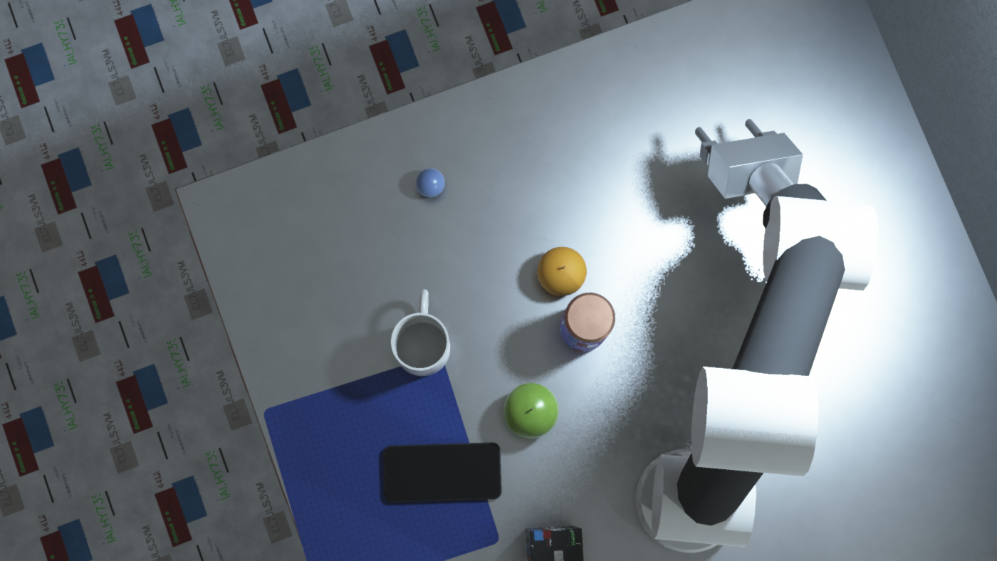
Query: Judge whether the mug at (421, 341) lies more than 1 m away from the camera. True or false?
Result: True.
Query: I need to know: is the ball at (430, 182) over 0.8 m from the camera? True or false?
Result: True.
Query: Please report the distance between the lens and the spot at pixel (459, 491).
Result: 1.96 m.
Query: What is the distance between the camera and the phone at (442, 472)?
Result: 1.96 m.
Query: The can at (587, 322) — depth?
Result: 1.88 m.
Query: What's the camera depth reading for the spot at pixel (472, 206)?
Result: 2.03 m.
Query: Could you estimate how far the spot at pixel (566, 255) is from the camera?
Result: 1.96 m.
